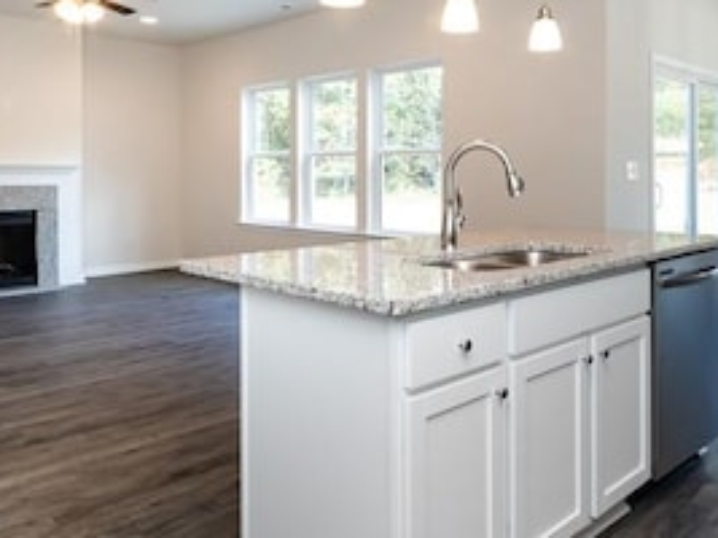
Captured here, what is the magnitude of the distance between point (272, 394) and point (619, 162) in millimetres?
3461

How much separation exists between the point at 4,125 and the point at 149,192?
6.33 feet

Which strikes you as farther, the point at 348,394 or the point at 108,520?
the point at 108,520

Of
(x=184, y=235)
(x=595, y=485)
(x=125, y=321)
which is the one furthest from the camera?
(x=184, y=235)

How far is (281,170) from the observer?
25.7 feet

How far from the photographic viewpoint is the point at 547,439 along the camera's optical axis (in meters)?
2.22

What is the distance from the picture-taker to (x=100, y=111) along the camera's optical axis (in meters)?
8.25

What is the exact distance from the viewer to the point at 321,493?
1.98 meters

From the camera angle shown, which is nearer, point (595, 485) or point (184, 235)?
point (595, 485)

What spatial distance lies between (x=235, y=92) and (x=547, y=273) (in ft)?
21.4

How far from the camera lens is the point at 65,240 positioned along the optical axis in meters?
7.71

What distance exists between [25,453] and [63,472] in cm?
32

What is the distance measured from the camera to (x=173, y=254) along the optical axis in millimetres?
9130

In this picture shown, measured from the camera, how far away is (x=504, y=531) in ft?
6.87

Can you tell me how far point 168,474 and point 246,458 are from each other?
105 centimetres

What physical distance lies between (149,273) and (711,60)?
21.1ft

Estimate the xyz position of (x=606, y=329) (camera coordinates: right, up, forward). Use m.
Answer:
(0.84, -0.19, 2.43)

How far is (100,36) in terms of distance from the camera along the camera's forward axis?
8.03m

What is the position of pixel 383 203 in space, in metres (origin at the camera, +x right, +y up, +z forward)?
(0.24, 0.65, 6.65)

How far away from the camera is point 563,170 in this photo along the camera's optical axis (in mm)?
4847

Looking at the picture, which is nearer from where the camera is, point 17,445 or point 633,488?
point 633,488

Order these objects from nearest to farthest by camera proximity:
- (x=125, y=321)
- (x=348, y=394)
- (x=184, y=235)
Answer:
(x=348, y=394) < (x=125, y=321) < (x=184, y=235)

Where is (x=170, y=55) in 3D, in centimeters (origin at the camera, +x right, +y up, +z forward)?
(-230, 266, 866)
